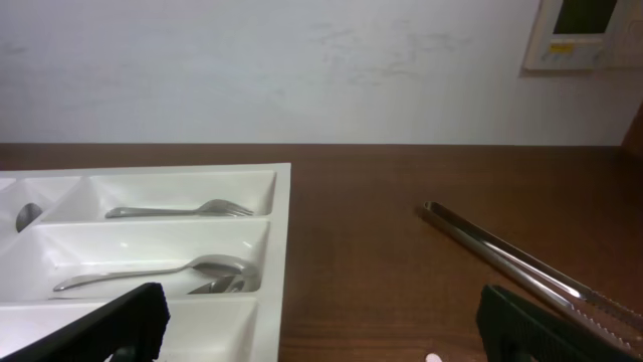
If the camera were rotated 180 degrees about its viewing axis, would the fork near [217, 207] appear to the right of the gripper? Yes
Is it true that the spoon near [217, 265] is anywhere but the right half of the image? Yes
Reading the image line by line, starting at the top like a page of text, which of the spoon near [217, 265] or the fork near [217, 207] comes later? The spoon
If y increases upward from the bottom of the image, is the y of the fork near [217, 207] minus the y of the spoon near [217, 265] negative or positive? Positive
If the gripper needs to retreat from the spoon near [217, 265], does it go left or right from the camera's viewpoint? Right
